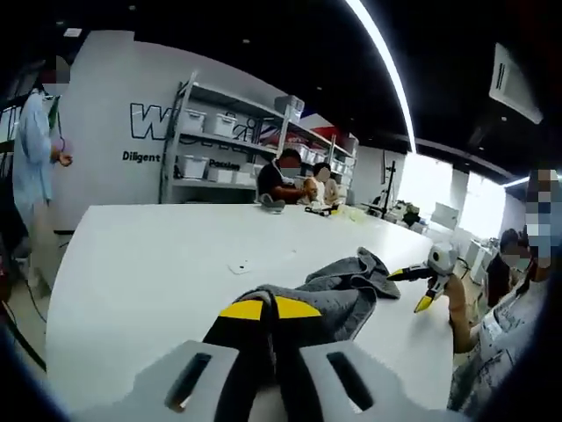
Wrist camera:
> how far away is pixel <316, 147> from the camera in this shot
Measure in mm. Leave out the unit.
4234
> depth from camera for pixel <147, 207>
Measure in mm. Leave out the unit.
700
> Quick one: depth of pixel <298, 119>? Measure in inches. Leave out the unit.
110.9
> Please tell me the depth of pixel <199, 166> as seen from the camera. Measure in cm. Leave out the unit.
207.2
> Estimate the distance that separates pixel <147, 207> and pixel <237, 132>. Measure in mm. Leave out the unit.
2408
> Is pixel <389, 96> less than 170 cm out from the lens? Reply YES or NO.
NO
